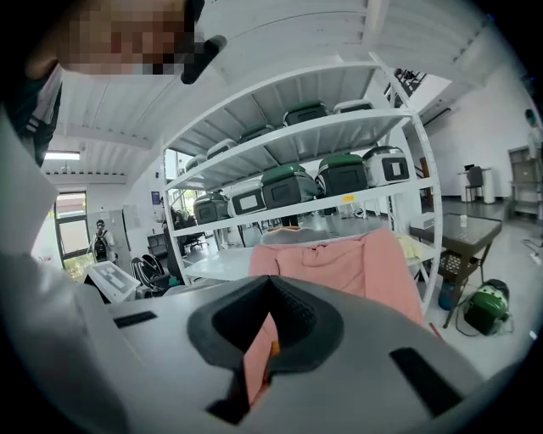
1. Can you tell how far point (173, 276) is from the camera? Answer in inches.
The depth is 48.6 inches.
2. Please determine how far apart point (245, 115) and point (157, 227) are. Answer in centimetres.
I get 427.6 centimetres.
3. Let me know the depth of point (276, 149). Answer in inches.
It's roughly 32.8 inches from the lens.
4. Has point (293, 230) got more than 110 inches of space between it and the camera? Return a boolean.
false
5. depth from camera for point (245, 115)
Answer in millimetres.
About 902 millimetres.
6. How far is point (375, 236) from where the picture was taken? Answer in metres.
About 0.425 metres.
